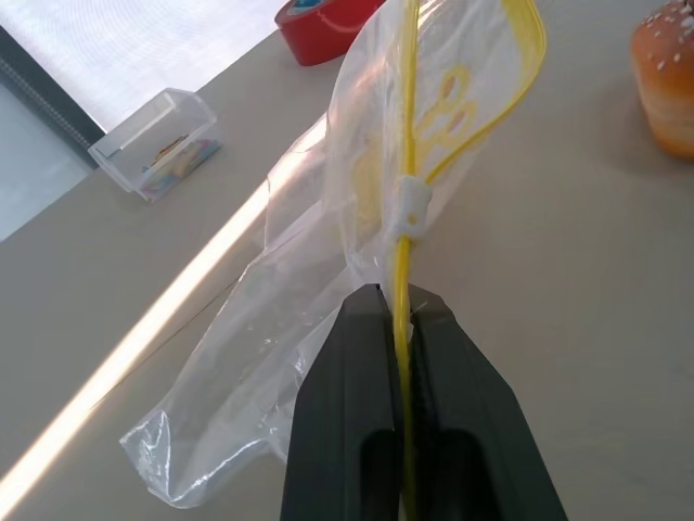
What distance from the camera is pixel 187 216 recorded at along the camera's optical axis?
1.197ft

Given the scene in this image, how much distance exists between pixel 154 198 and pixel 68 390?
0.661ft

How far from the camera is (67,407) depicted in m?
0.262

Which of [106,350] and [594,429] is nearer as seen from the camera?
[594,429]

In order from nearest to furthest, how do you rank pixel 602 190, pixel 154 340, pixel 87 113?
pixel 602 190 < pixel 154 340 < pixel 87 113

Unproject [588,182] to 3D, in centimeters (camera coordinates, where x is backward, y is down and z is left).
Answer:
(-18.5, -3.5, -10.4)

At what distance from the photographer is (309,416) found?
63 millimetres

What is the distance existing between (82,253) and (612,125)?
0.449 meters

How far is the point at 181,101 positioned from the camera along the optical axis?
1.489 ft

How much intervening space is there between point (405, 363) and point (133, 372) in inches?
9.13

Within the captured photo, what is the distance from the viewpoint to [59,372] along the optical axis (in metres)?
0.294

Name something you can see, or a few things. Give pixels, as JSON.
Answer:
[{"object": "clear plastic bag", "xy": [358, 197]}]

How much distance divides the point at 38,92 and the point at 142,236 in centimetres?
49.0

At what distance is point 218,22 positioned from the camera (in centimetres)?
76.2

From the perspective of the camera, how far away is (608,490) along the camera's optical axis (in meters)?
0.112

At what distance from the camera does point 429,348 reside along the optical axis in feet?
0.230

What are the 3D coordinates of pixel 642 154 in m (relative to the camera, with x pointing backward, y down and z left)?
(-0.182, -0.047, -0.126)

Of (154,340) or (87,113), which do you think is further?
(87,113)
